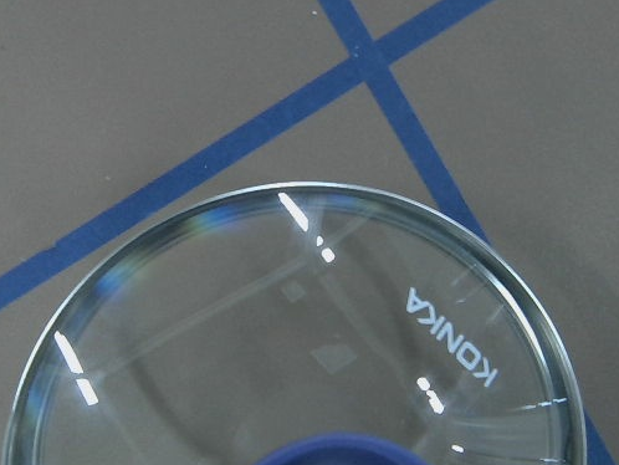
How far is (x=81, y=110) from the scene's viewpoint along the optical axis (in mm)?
207

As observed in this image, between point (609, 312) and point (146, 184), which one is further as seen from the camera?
point (609, 312)

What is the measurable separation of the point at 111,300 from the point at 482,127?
0.500 feet

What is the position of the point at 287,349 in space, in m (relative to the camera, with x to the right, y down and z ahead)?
(-0.008, 0.044, 0.217)

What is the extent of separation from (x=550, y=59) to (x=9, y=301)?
223 millimetres

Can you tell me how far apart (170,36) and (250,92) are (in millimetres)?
35

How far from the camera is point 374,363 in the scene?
8.59 inches

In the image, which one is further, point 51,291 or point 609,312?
point 609,312

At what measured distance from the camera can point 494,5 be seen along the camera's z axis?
8.63 inches

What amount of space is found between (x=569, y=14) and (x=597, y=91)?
0.031 metres

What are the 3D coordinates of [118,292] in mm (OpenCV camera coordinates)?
(-68, 22, 204)

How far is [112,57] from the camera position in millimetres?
207

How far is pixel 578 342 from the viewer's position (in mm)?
233

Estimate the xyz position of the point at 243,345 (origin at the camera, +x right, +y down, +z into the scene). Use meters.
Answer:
(-0.025, 0.042, 0.215)

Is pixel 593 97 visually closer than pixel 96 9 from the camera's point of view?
No

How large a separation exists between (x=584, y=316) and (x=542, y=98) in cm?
8.7

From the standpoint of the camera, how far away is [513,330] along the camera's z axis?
0.210 m

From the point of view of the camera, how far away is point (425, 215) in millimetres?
205

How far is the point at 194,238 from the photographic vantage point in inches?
8.11

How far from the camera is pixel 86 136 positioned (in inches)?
8.20

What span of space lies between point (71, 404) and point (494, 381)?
0.153 m
